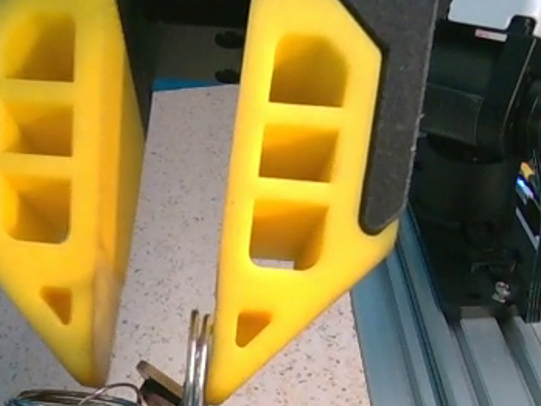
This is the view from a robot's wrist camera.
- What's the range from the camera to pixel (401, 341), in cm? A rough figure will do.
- That's 39 cm.
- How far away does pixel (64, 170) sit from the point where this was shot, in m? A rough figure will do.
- Its depth is about 0.09 m.
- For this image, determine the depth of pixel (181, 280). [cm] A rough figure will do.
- Pixel (181, 280) sits about 43 cm away.
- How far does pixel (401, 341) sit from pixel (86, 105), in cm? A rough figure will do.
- Approximately 34 cm.
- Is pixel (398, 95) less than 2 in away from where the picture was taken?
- no
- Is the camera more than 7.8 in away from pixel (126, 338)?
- yes
